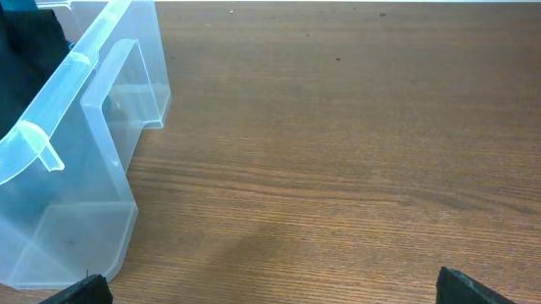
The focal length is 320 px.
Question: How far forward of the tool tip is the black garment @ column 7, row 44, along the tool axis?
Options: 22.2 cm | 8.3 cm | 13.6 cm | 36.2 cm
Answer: 22.2 cm

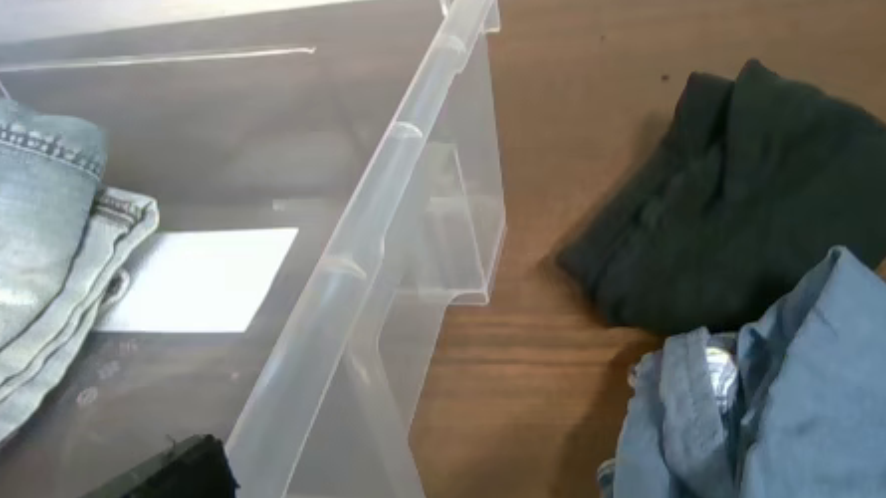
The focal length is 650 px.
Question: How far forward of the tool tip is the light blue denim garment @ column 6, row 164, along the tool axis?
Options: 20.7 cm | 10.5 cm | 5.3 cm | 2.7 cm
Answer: 20.7 cm

